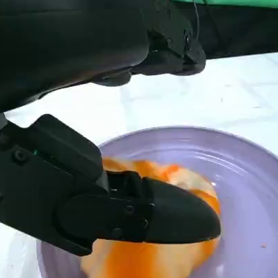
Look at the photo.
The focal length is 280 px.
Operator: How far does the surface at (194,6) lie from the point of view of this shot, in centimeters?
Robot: Approximately 61 cm.
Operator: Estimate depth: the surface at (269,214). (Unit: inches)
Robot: About 8 in from the camera.
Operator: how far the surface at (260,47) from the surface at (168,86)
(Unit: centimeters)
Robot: I get 39 cm.
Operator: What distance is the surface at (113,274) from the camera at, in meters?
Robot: Looks like 0.14 m.
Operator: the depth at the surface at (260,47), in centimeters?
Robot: The surface at (260,47) sits about 67 cm away.
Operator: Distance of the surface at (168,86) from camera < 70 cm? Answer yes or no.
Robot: yes
